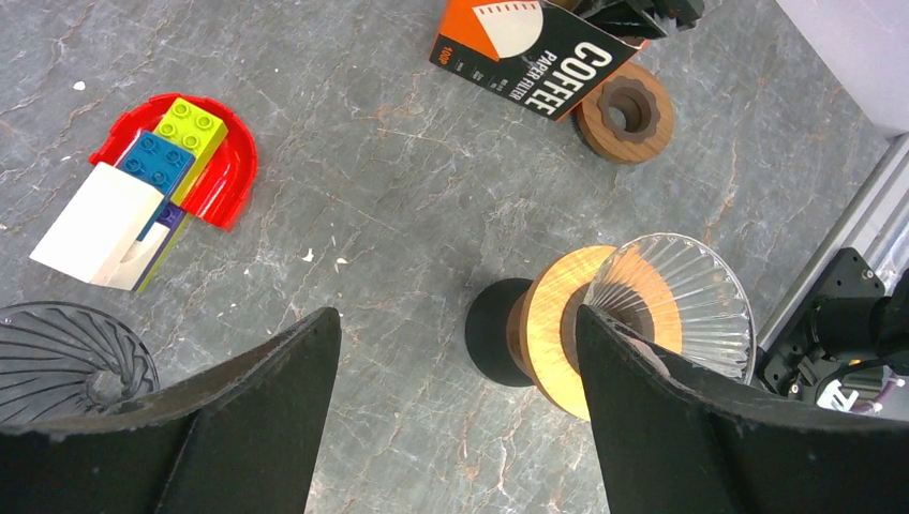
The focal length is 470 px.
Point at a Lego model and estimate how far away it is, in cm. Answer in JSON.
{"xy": [175, 161], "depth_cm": 28.9}
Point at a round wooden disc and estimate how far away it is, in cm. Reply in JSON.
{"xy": [626, 152], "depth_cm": 42.7}
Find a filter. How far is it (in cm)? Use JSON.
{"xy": [512, 29], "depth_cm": 34.3}
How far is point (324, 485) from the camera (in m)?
0.34
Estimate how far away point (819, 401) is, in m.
0.48
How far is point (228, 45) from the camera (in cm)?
36.8
